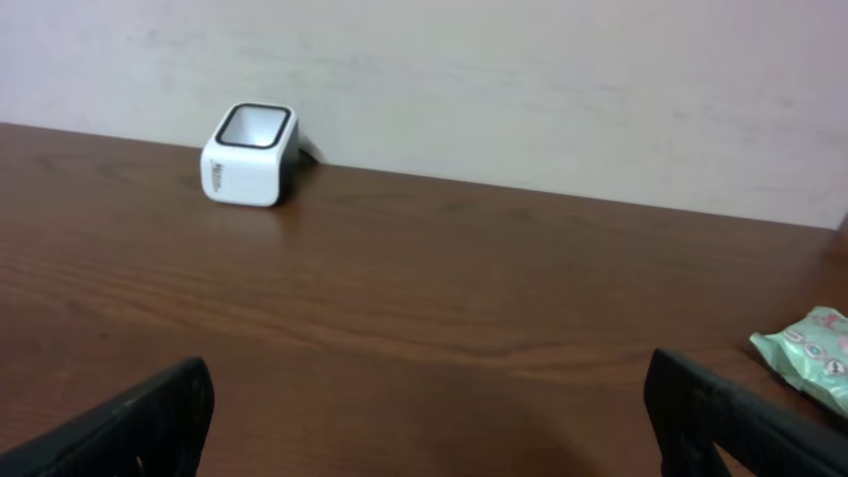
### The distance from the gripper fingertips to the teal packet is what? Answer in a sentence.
It's 0.368 meters.

